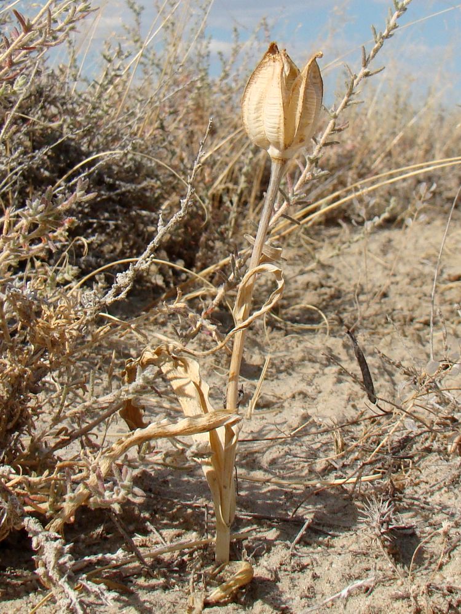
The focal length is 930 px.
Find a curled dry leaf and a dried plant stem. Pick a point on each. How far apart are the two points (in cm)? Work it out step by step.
Curled dry leaf: pixel (197, 407), depth: about 36.5 cm
Dried plant stem: pixel (234, 374), depth: about 35.6 cm
Gap across the image: about 2.0 cm
Depth gap = 36.5 - 35.6 = 0.9 cm
Distance = sqrt(gap across the image^2 + depth gap^2) = sqrt(2.0^2 + 0.9^2) = 2.2 cm
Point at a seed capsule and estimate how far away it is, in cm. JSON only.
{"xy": [282, 104], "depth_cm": 32.3}
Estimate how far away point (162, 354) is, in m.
0.377
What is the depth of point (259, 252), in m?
0.349
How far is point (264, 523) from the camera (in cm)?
40.6
